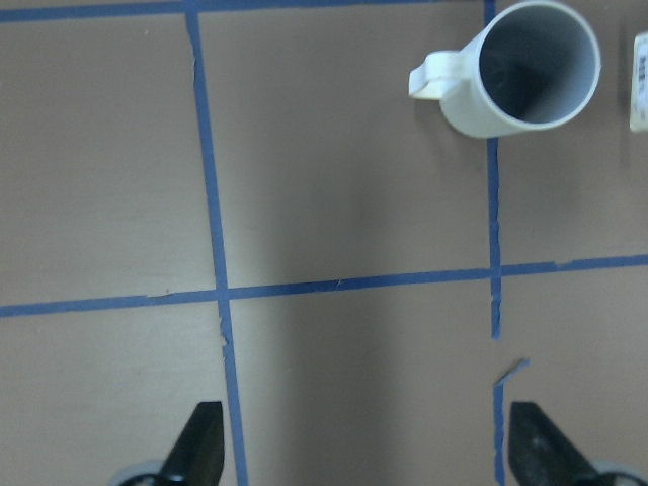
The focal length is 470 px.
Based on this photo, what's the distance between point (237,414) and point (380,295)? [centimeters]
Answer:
17.5 cm
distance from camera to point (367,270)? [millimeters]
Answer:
428 mm
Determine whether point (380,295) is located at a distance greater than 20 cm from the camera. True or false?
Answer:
True
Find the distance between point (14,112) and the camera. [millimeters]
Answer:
393 mm
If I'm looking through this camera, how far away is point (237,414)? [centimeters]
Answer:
44.0 cm
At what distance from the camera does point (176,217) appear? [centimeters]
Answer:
41.2 cm
